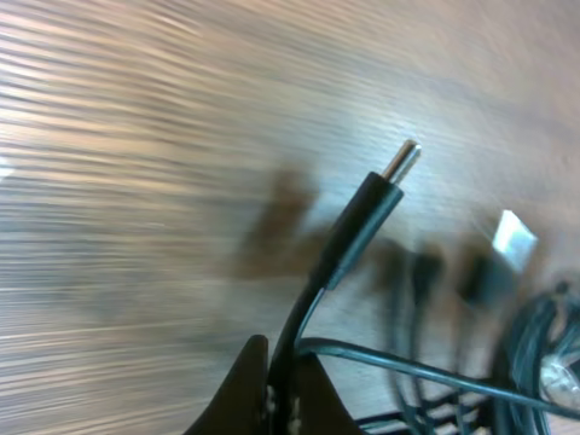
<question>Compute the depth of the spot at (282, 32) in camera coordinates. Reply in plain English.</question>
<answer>Measured from the camera, the spot at (282, 32) is 13.0cm away.</answer>
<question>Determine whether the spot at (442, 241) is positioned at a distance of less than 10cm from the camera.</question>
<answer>no</answer>
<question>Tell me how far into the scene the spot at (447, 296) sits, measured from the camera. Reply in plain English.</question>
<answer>The spot at (447, 296) sits 20.2cm from the camera.</answer>
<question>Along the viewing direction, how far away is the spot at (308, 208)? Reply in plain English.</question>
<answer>The z-distance from the camera to the spot at (308, 208) is 15.1cm.</answer>
